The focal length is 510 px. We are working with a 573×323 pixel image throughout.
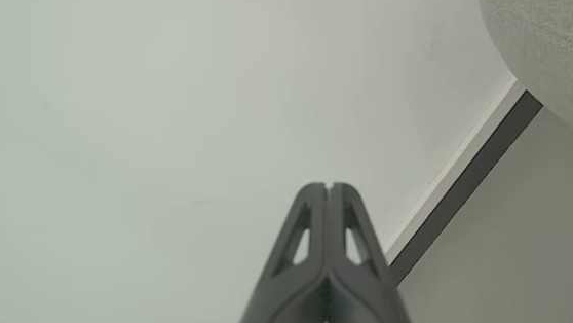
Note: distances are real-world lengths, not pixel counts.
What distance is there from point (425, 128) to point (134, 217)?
0.45 m

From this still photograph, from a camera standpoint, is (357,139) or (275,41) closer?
(275,41)

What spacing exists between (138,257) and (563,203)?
622 mm

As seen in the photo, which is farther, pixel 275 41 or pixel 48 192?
pixel 48 192

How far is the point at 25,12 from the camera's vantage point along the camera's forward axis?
61.5 centimetres

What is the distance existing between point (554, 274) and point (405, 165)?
0.858 ft

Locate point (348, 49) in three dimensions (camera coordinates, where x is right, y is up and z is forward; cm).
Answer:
(8.2, 14.8, 66.7)

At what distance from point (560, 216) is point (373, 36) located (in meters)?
0.34

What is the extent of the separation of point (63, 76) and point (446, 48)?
0.50 metres

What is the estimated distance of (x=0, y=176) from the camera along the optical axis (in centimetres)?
71.5

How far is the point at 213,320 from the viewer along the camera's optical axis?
0.88 meters

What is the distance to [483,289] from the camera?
0.70 m

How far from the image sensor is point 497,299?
2.183 ft

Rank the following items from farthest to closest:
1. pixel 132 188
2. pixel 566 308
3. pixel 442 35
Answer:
pixel 132 188 → pixel 442 35 → pixel 566 308

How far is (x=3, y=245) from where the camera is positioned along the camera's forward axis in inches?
30.27

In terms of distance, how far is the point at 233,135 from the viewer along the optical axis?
0.71m

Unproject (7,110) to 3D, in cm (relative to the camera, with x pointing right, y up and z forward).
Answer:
(-35.3, 6.4, 67.1)

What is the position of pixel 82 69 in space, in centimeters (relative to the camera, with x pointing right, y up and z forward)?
(-25.3, 11.4, 65.4)

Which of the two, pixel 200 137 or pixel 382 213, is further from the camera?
pixel 382 213

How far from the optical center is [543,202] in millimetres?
658

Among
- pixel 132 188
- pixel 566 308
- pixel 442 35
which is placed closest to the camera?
pixel 566 308

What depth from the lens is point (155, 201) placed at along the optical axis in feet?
2.48

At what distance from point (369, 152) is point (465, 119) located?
0.15m
